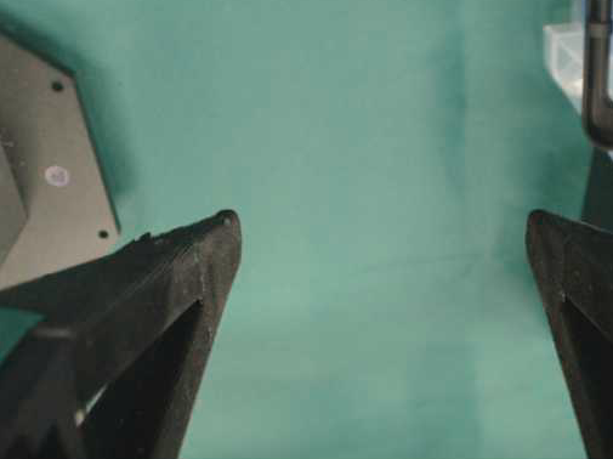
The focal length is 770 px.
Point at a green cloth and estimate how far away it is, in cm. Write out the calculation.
Pixel: (362, 156)
Opposite edges: (112, 188), (584, 188)
Apparent span = 584 − 112 = 472 px
True span ≈ 25.3 cm
Depth = focal length × true span / apparent span = 770 × 25.3 / 472 = 41.3 cm
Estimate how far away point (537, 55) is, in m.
0.386
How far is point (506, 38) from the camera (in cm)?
38.0
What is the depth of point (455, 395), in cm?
49.6
